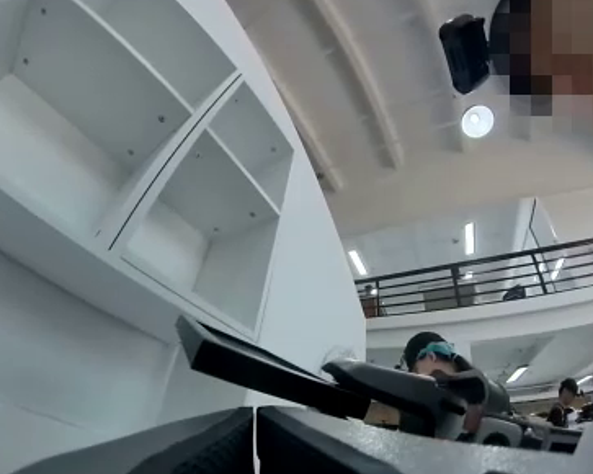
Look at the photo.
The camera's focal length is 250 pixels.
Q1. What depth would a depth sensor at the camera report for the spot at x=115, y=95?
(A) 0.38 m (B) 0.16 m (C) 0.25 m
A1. A

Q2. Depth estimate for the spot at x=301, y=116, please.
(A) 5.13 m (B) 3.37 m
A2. A

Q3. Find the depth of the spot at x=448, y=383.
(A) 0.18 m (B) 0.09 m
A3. A

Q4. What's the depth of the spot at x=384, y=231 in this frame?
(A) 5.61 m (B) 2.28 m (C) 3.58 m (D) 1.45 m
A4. A

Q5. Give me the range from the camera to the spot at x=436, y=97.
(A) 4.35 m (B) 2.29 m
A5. A

